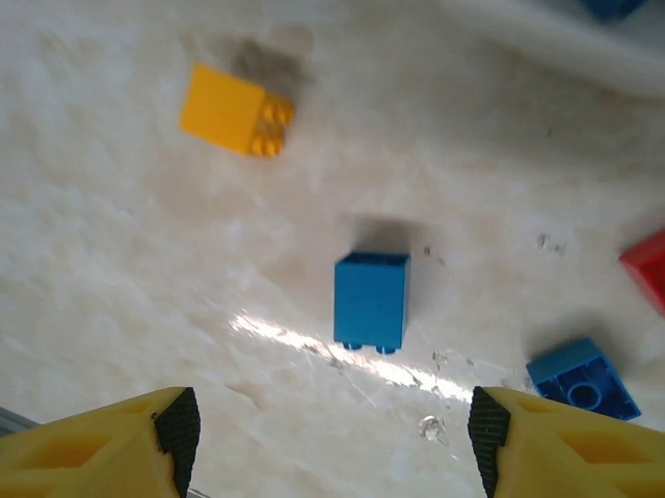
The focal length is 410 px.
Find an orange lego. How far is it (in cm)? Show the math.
Pixel: (230, 111)
Opposite edges: (187, 96), (283, 132)
Size in the image = √((283 − 187)² + (132 − 96)²) = 103 px
True size ≈ 4.8 cm
Depth = focal length × true size / size in the image = 410 × 4.8 / 103 = 19.1 cm
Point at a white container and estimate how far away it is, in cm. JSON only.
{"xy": [555, 31], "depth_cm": 17.4}
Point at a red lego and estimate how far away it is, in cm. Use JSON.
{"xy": [642, 259], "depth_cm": 16.4}
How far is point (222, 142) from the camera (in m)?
0.189
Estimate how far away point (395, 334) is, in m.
0.183
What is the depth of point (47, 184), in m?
0.259
